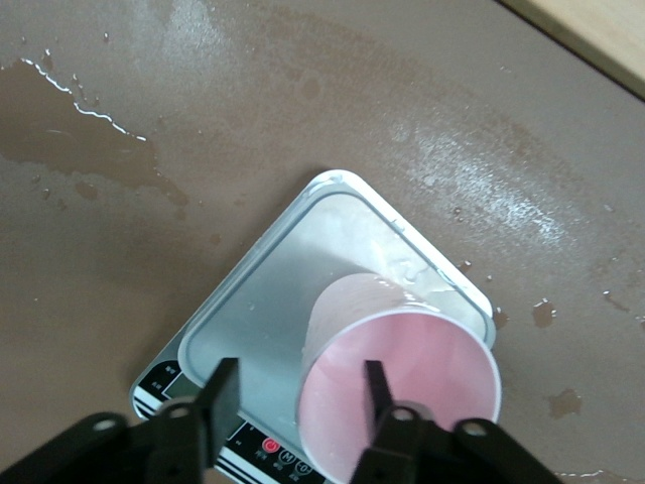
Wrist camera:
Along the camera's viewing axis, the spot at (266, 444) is 25.6 centimeters out.
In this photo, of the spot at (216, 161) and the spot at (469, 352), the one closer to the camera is the spot at (469, 352).
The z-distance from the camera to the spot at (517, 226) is 25.6 centimeters.
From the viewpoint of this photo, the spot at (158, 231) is 24.2 centimeters away.
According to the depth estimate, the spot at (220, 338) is 22.1 centimeters from the camera.
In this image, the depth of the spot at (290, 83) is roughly 22.8 centimeters.
